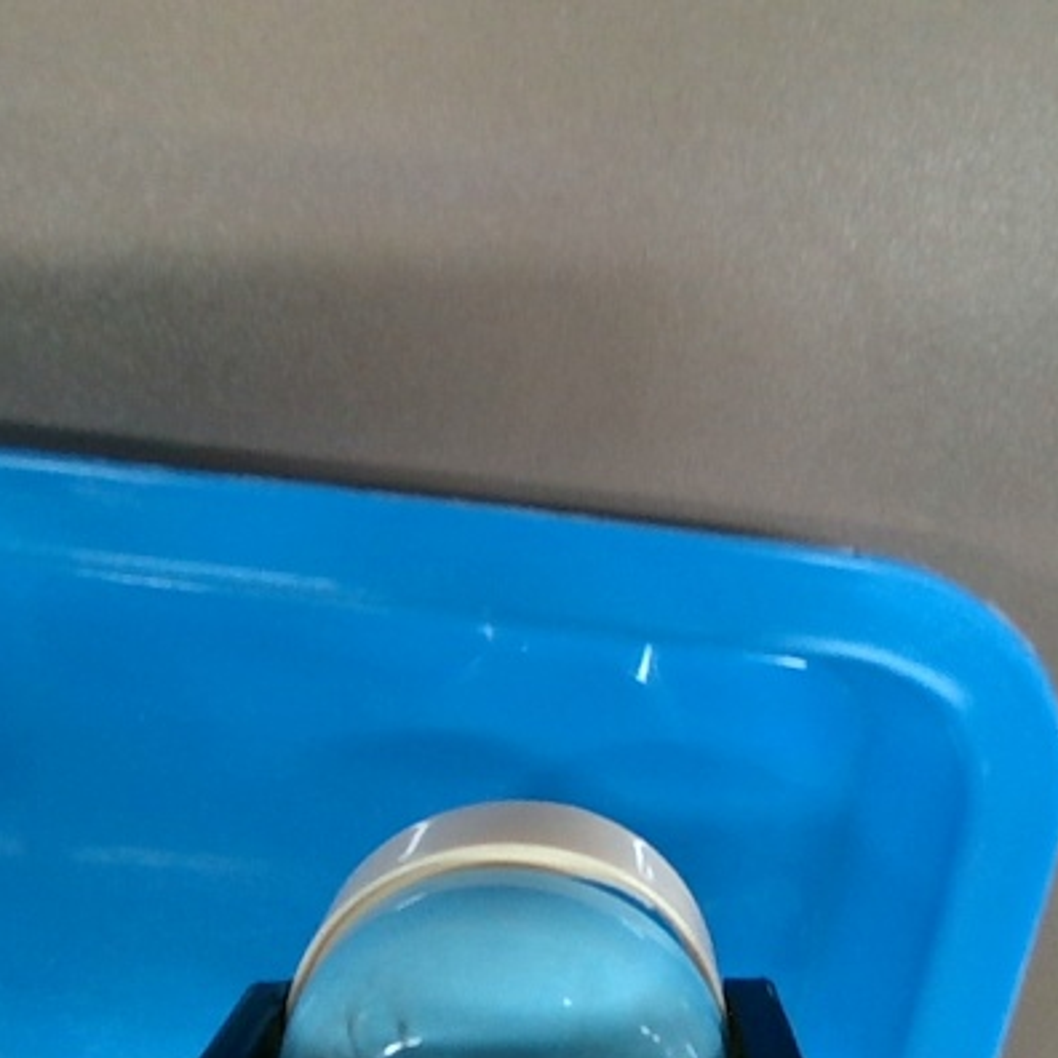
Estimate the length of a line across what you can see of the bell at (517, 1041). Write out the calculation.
True size ≈ 5.4 cm
Edge pixels: (281, 1041), (728, 1041)
Size in pixels = 728 - 281 = 447 px
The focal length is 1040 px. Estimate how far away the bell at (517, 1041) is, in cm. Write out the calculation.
Depth = focal length × true size / size in pixels = 1040 × 5.4 / 447 = 12.6 cm
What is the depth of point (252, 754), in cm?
18.4
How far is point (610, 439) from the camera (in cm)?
16.5
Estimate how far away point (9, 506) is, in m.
0.142
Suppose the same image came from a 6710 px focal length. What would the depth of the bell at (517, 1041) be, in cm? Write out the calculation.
Depth = focal length × true size / size in pixels = 6710 × 5.4 / 447 = 81.1 cm
